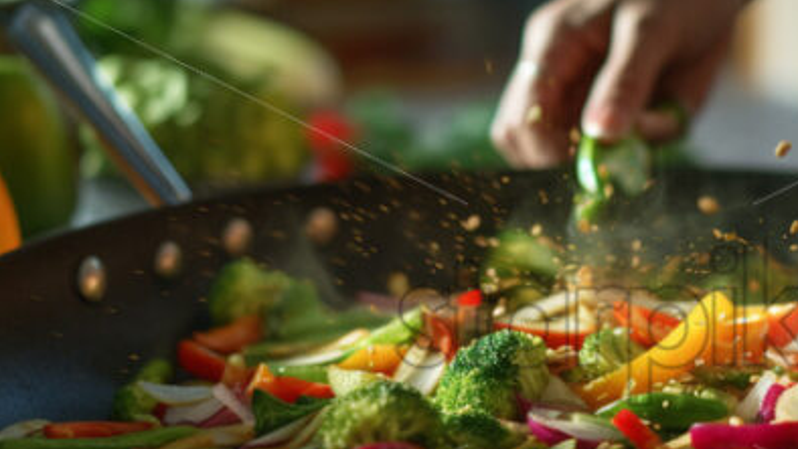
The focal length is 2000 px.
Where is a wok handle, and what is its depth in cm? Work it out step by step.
Location: (96, 102)
Edges: (19, 9), (179, 203)
Size in the image = sqrt((179 - 19)^2 + (203 - 9)^2) = 251 px
Real size ≈ 8.9 cm
Distance = focal length * real size / size in the image = 2000 * 8.9 / 251 = 70.9 cm
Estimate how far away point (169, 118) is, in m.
0.873
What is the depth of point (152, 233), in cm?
68.6
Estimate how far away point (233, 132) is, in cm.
87.9
